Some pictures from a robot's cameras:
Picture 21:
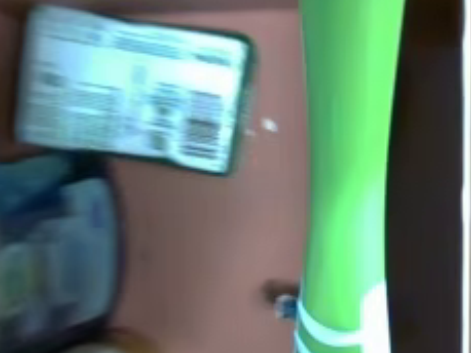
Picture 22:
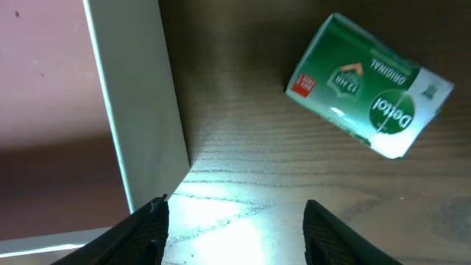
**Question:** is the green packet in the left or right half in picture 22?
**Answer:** right

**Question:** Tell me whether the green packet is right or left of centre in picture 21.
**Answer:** left

